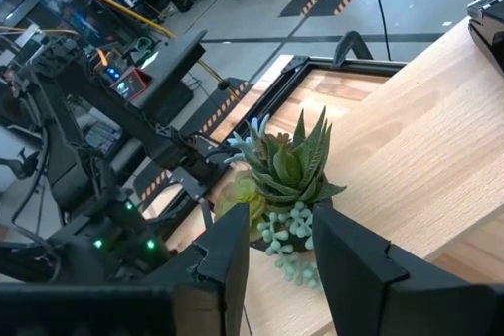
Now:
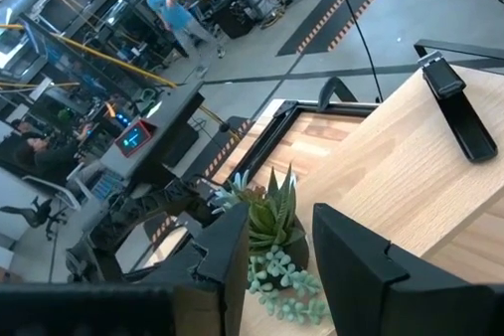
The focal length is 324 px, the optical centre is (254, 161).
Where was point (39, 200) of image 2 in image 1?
[25, 152]
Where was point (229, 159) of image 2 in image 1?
[229, 115]
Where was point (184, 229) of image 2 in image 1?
[179, 186]
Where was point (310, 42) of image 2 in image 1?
[316, 3]
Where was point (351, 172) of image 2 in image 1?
[383, 127]
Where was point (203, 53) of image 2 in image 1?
[201, 9]
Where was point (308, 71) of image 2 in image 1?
[312, 34]
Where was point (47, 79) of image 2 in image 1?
[33, 25]
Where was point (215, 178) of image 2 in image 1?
[213, 135]
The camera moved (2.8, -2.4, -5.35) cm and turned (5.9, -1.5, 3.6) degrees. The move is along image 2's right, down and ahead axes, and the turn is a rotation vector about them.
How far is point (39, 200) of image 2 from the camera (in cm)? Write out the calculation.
In image 1: (25, 152)
Lens distortion: small
Without the rotation = (25, 152) rotated by (-5.9, 1.5, -3.6) degrees = (37, 199)
Parallax in x = 37 − 39 = -2 px, too small to triangulate
Depth ≈ 512.0 cm
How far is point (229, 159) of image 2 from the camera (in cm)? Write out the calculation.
In image 1: (229, 115)
Lens distortion: small
Without the rotation = (229, 115) rotated by (-5.9, 1.5, -3.6) degrees = (236, 150)
Parallax in y = 150 − 159 = -9 px, too small to triangulate
Depth ≈ 100.1 cm
